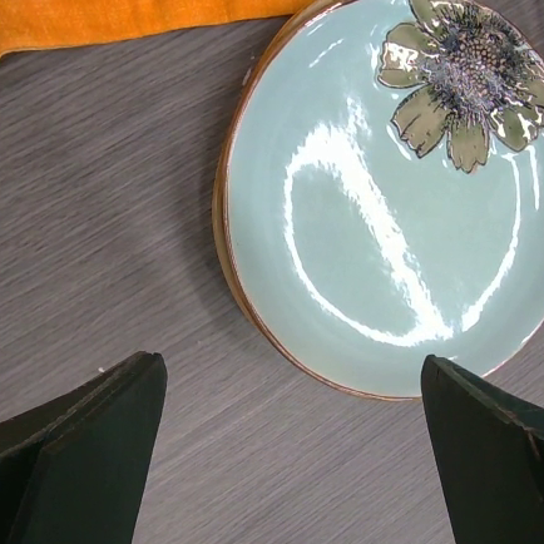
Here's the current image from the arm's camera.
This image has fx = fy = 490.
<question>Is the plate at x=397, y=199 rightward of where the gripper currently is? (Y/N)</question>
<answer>Y</answer>
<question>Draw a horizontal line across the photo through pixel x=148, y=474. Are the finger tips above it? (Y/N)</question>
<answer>Y</answer>
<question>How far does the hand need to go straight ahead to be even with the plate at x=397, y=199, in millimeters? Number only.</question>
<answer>119</answer>
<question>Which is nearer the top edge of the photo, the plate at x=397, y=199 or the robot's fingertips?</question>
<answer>the plate at x=397, y=199</answer>
